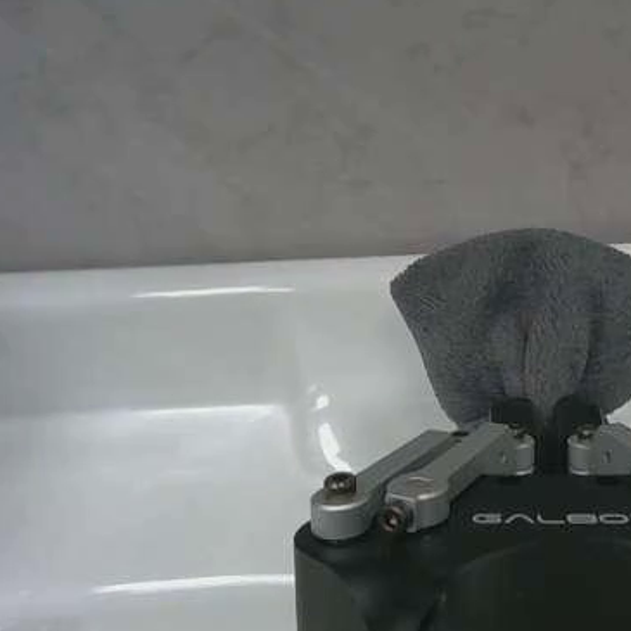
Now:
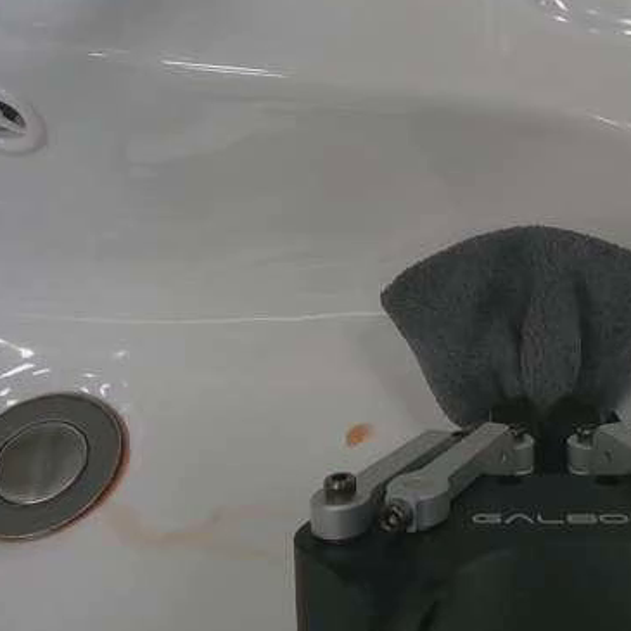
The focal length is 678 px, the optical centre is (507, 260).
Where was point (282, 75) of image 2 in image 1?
[57, 594]
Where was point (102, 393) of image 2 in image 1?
out of view
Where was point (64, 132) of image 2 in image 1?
out of view
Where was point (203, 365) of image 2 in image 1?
out of view
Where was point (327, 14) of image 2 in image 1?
[116, 515]
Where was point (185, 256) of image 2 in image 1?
out of view
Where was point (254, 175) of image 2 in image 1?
out of view
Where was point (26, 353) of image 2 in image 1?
out of view
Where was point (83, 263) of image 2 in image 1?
out of view
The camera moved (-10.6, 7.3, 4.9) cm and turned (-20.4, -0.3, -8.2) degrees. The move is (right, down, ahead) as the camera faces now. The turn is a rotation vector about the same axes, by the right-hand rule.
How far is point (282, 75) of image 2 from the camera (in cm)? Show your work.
In image 1: (57, 594)
Lens distortion: small
With the camera's turn undone = (57, 594) rotated by (20.4, 0.3, 8.2) degrees = (77, 270)
Shift in x = 77 - 282 = -205 px
Pixels from centre = 77 - 507 = -430 px
Depth = (focal length * move right - pixels from centre * move ahead) / shift = (678 * (-10.6) - (-430) * 4.9) / (-205) = (-7186.8 - (-2107)) / (-205) = -5079.8 / (-205) = 24.8 cm
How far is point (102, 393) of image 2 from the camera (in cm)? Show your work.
In image 1: out of view, so can't triangulate
Depth ~ 28.9 cm
